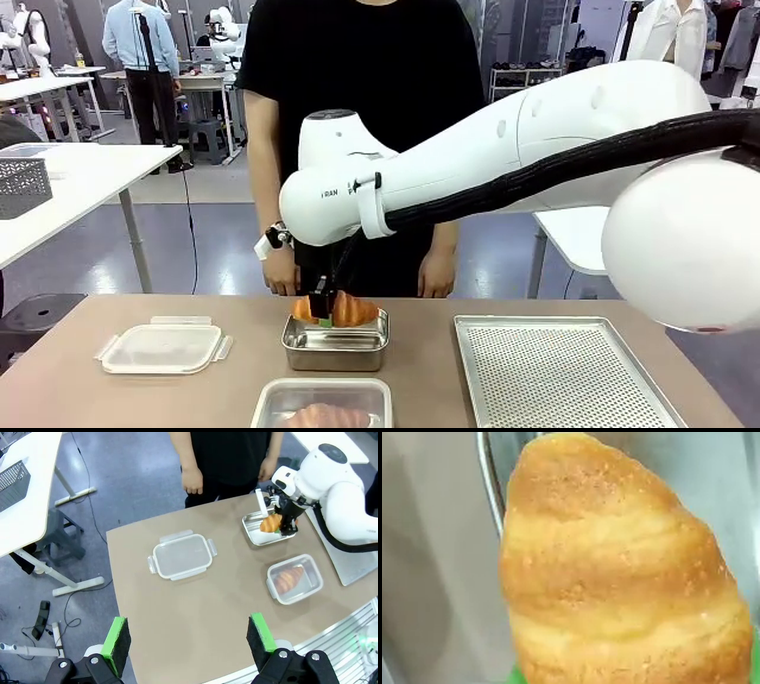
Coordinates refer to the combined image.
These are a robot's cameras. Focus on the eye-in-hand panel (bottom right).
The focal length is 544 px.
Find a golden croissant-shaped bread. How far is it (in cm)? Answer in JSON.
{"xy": [619, 617], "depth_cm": 9.8}
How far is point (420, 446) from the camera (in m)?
0.224
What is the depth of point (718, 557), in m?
0.112
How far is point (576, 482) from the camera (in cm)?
10.1
